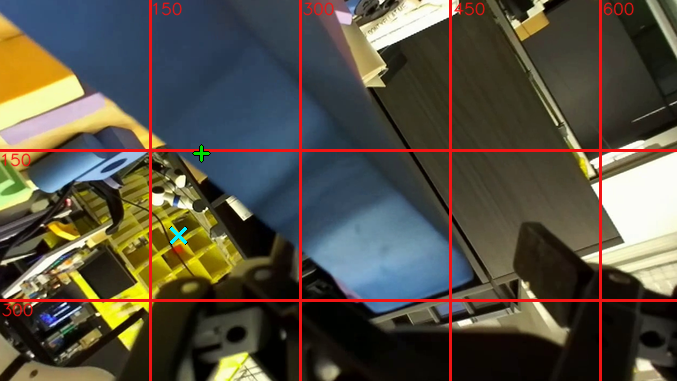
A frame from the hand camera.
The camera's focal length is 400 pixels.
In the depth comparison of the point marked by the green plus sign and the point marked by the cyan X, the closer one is the point marked by the green plus sign.
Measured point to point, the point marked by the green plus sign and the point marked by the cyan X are 383.6 centimetres apart.
